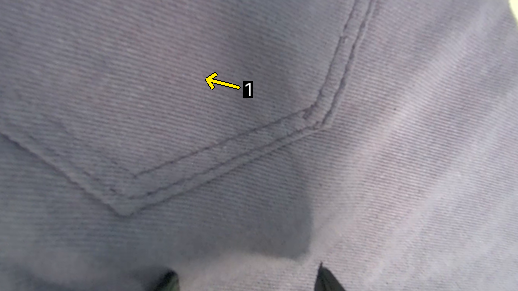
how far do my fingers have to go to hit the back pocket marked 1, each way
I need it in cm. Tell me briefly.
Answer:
Move 1.4 centimeters to the left, 6.2 centimeters up and 1.8 centimeters forward.
